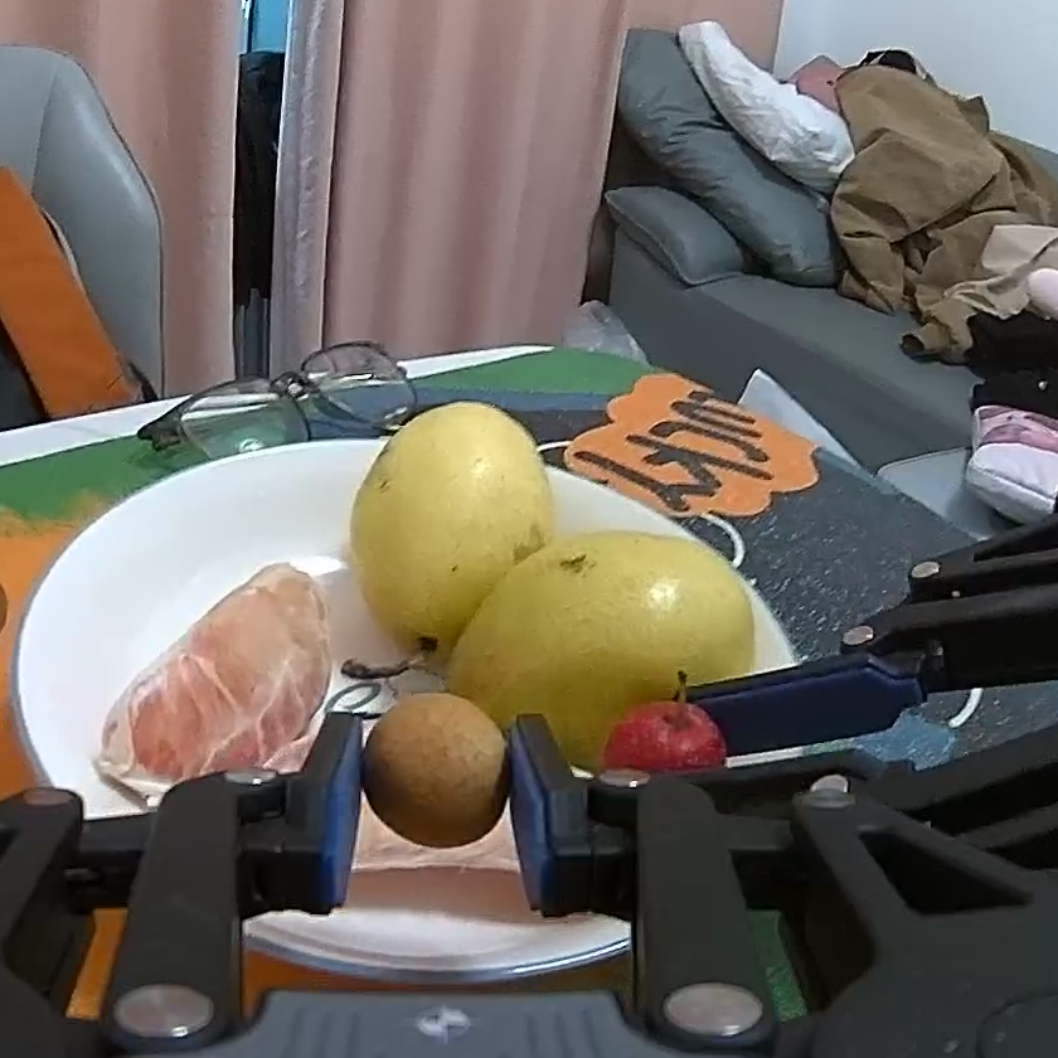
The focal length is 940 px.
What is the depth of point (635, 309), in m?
2.02
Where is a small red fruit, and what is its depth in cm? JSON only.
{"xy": [663, 733], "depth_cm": 18.7}
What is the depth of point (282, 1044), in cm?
5.4
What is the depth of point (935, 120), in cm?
176.6
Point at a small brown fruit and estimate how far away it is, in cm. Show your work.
Pixel: (432, 751)
Edge pixels: (435, 693), (435, 847)
Size in the image = 847 - 693 = 154 px
Physical size ≈ 2.5 cm
Distance = focal length * physical size / size in the image = 940 * 2.5 / 154 = 15.3 cm
